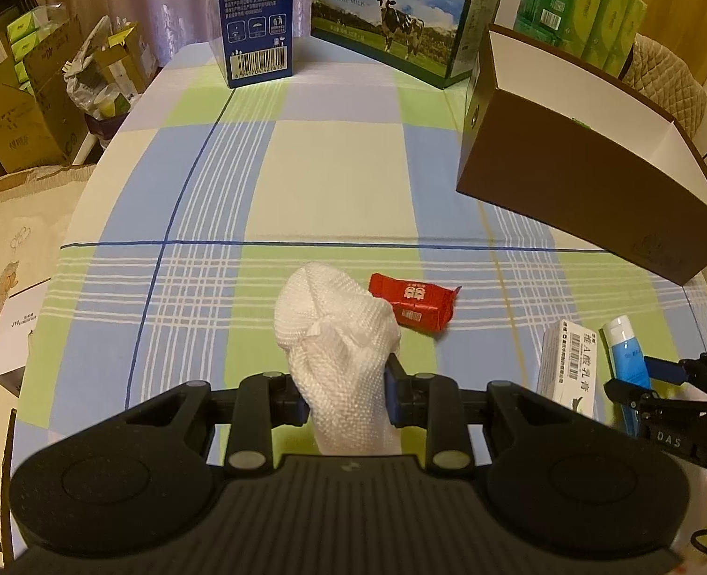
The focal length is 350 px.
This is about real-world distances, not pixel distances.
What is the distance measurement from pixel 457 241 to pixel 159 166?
0.31m

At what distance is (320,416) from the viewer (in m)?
0.11

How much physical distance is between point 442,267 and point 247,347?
0.538ft

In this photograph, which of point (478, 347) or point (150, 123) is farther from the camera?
point (150, 123)

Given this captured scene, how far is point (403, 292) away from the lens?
0.785 ft

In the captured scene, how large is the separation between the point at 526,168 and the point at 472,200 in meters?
0.07

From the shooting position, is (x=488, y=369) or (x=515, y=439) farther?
(x=488, y=369)

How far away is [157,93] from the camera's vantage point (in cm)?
38.2

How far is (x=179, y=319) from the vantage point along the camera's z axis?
0.774 ft

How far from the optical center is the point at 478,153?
0.28 metres

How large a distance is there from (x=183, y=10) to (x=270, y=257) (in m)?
1.41

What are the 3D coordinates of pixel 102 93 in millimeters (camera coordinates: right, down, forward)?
(-687, -524, 659)

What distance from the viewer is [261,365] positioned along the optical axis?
0.23 metres

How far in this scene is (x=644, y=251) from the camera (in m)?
0.29

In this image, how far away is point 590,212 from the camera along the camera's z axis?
280 mm

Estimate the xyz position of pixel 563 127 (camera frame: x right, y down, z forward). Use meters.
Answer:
(0.170, -0.127, 0.222)

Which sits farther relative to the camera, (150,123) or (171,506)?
(150,123)

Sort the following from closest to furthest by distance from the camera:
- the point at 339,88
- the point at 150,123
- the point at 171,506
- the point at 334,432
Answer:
1. the point at 171,506
2. the point at 334,432
3. the point at 150,123
4. the point at 339,88

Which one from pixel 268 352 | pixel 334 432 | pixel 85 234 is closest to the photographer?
pixel 334 432

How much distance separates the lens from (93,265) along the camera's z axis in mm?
249

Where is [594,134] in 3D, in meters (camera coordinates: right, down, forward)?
(0.197, -0.122, 0.214)

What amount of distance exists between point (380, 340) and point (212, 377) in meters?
0.14

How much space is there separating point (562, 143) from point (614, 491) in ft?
0.91
